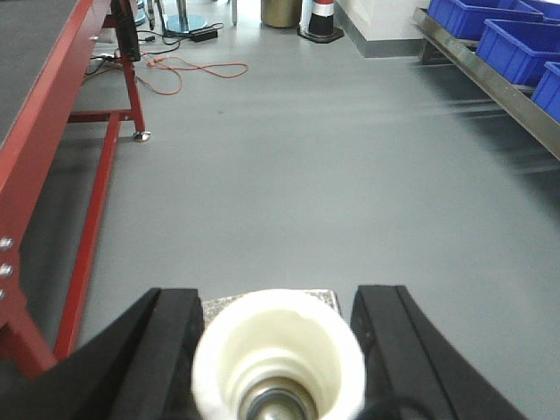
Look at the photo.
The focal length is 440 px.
checking depth order, the cream-white round valve at x=279, y=347 or the point at x=102, y=264 nearer the camera?
=> cream-white round valve at x=279, y=347
